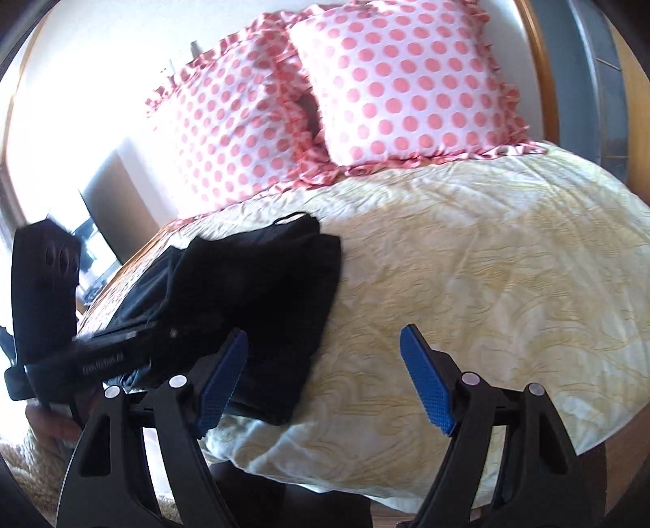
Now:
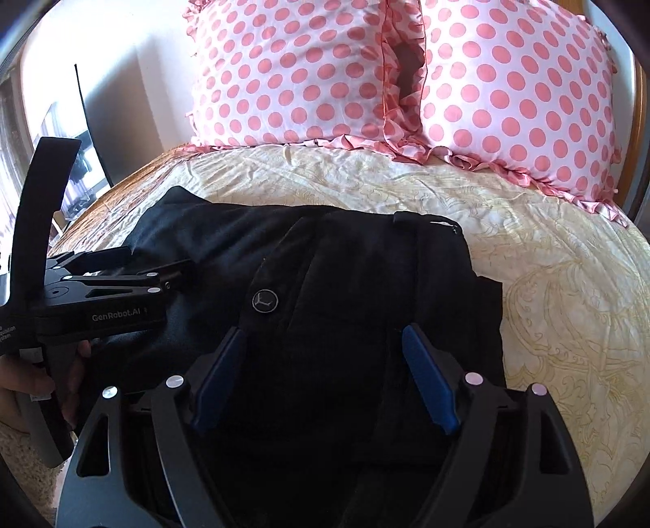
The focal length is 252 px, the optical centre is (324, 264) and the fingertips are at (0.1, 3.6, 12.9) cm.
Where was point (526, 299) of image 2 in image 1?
[376, 243]
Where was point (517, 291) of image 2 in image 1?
[369, 240]
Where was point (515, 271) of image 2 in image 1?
[373, 229]
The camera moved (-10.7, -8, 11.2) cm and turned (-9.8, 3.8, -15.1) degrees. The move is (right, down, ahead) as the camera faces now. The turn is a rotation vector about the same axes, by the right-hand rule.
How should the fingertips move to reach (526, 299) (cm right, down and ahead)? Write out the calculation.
Same point in image 1: (376, 243)
Lens distortion: too large to triangulate
Depth ≈ 14.5 cm
Right of the camera ≈ 15.4 cm
Down from the camera ≈ 2.7 cm
Offset = (right, down, depth) - fingertips = (15.4, 2.7, 14.5) - (0.1, 3.6, 12.9) = (15.3, -0.9, 1.6) cm
Between the fingers? no
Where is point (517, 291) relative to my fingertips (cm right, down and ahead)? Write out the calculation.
Same point in image 1: (369, 240)
Lens distortion: too large to triangulate
Depth ≈ 15.2 cm
Right of the camera ≈ 15.0 cm
Down from the camera ≈ 2.0 cm
Offset = (right, down, depth) - fingertips = (15.0, 2.0, 15.2) - (0.1, 3.6, 12.9) = (14.9, -1.6, 2.3) cm
Between the fingers? no
